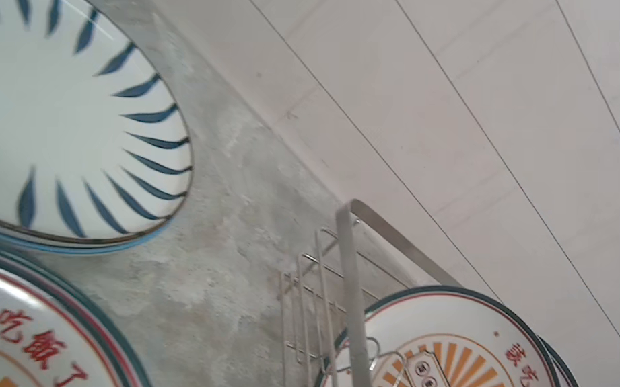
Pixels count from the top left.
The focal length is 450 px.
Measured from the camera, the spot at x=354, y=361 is 26 centimeters away.
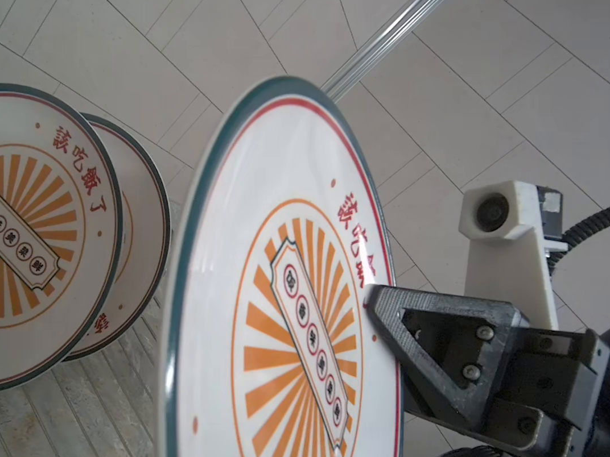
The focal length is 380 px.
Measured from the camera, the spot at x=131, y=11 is 51 centimeters away.
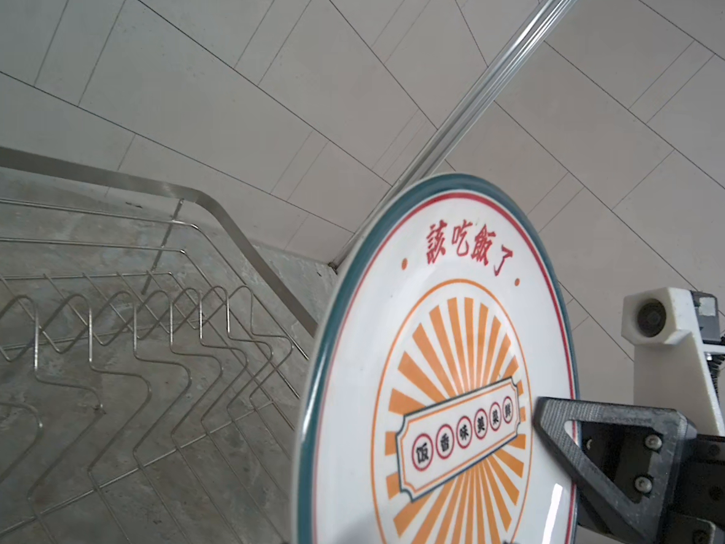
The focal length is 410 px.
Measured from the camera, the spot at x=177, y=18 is 49 centimeters away.
